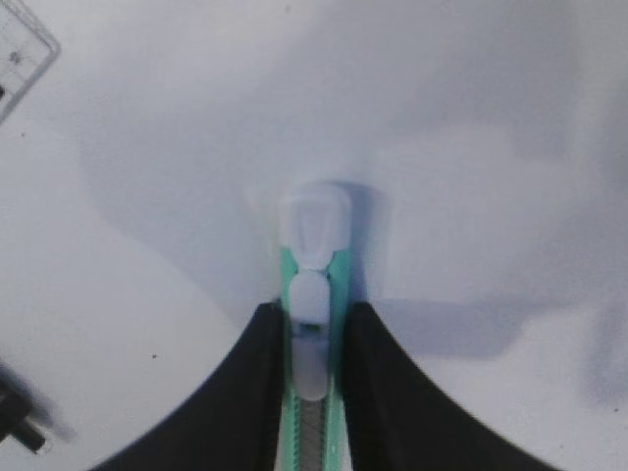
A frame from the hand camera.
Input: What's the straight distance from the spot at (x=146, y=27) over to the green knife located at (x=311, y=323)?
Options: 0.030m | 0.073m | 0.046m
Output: 0.073m
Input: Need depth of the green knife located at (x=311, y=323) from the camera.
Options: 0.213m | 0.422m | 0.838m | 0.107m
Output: 0.107m
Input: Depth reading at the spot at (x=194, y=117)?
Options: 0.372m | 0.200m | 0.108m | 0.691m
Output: 0.108m
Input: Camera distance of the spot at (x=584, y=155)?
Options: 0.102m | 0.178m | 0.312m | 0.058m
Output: 0.102m
